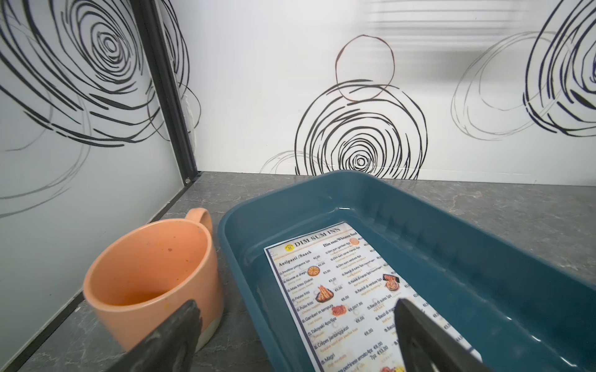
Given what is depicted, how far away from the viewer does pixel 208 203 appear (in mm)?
396

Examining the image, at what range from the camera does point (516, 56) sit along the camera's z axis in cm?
40.3

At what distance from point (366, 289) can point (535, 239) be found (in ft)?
1.01

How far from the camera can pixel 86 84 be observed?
301 mm

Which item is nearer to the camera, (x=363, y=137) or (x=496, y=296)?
(x=496, y=296)

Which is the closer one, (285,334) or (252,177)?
(285,334)

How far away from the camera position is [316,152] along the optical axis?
520mm

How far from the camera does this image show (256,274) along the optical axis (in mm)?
264

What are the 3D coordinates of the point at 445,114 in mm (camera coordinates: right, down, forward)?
(332, -153, 461)

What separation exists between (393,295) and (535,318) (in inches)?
5.11

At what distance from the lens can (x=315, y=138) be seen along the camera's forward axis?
0.51 m

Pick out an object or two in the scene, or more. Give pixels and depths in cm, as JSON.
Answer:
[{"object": "orange mug", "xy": [151, 277], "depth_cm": 21.1}]

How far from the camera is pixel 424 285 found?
251 millimetres

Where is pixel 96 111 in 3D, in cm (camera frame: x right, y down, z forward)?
(-30.3, -11.0, 31.7)

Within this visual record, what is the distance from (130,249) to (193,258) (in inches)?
2.15

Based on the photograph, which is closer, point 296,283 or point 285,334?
point 285,334

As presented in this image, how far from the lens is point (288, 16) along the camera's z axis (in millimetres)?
404

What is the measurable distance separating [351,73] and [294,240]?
0.35 meters
